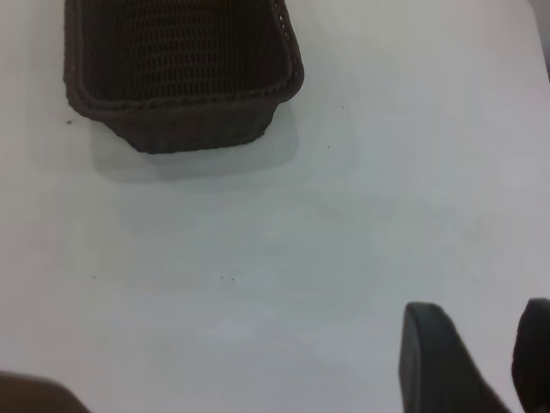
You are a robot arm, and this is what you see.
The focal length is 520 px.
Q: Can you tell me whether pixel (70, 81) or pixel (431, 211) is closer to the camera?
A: pixel (70, 81)
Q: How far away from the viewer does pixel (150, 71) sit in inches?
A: 21.5 inches
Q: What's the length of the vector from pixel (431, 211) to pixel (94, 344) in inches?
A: 13.0 inches
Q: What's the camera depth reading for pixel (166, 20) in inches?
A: 23.0 inches
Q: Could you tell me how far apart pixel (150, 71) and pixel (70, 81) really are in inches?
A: 5.6 inches
